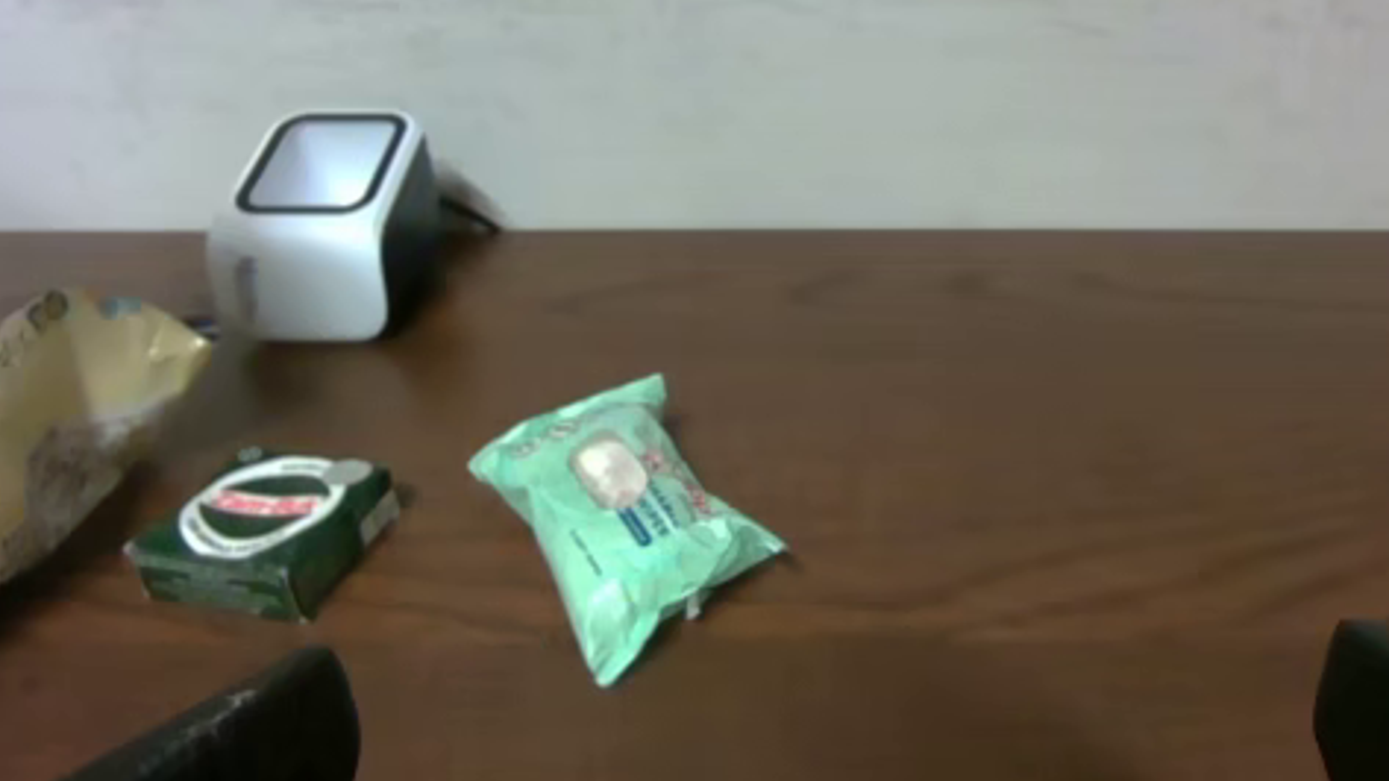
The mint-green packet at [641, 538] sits 31.4 centimetres from the camera.
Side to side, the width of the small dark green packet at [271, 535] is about 7.0 centimetres.
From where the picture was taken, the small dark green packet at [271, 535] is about 32.3 centimetres away.
